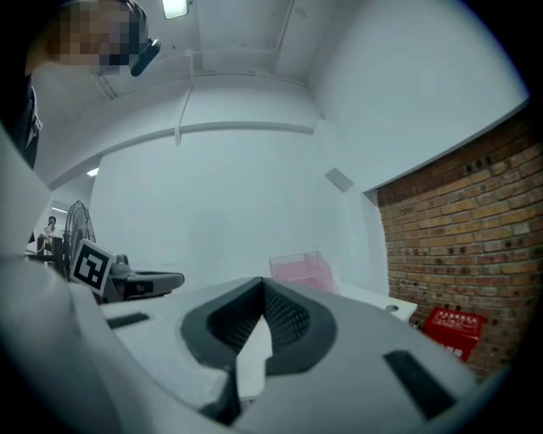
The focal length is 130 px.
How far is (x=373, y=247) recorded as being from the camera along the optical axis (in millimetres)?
767

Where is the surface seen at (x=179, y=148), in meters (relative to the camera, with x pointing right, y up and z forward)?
(-0.723, 0.560, 0.851)

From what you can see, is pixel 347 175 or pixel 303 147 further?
pixel 303 147

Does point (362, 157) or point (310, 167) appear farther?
point (310, 167)

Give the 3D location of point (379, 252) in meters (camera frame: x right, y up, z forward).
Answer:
(0.841, -0.265, 0.765)

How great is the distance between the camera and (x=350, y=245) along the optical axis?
0.901 metres

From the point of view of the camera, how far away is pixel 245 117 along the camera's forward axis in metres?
0.912

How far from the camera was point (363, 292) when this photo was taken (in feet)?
1.918

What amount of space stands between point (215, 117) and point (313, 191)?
1021mm

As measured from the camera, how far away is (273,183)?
906mm

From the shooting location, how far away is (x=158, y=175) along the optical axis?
0.789m

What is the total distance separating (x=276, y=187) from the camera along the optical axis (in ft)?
2.960

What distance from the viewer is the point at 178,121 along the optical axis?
810 millimetres

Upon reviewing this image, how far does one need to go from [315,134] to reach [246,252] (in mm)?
1163

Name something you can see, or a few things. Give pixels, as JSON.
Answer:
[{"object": "organizer", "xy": [301, 271]}]

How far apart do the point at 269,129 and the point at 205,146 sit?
0.561 meters

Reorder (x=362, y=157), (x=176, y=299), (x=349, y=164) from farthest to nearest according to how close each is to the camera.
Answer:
(x=349, y=164) > (x=362, y=157) > (x=176, y=299)

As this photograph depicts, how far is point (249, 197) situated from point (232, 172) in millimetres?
229
